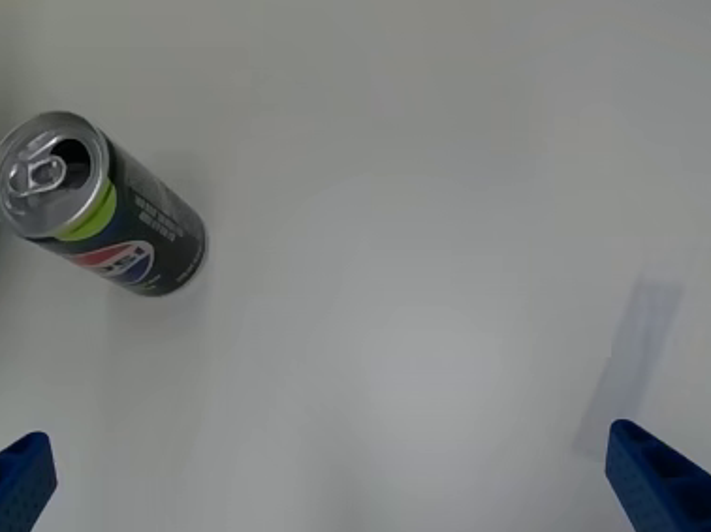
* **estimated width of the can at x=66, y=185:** 4.8 cm
